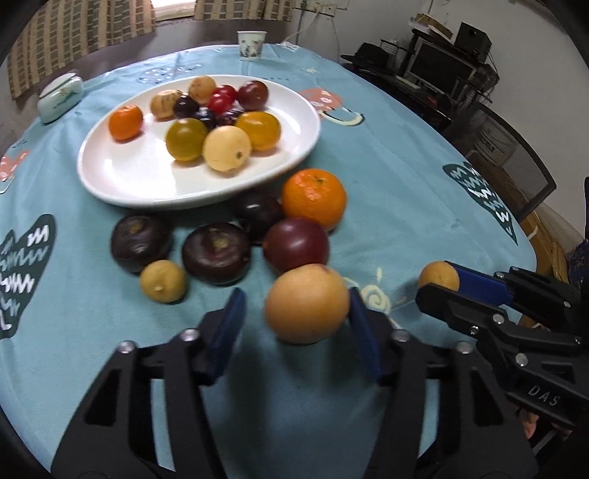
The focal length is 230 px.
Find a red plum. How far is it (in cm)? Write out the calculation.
Position in the image: (295, 244)
Endpoints: (262, 250), (327, 236)
Span in pixels = √((327 - 262)² + (250 - 236)²) = 66 px
Actual span ≈ 3.7 cm
Depth = focal length × actual span / span in pixels = 230 × 3.7 / 66 = 12.9 cm
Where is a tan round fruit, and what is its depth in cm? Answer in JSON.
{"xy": [306, 304], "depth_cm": 9.2}
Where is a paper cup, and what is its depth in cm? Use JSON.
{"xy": [251, 44], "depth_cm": 40.2}
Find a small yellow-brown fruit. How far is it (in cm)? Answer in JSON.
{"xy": [438, 276], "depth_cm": 10.7}
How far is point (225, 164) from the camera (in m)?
0.165
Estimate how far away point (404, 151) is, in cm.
26.2
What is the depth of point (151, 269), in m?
0.107
